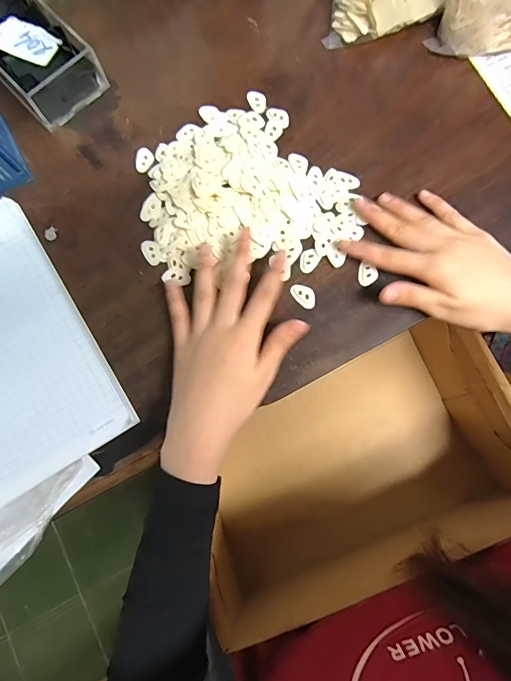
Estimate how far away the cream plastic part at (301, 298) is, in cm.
36.4
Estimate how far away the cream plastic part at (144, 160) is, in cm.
40.0
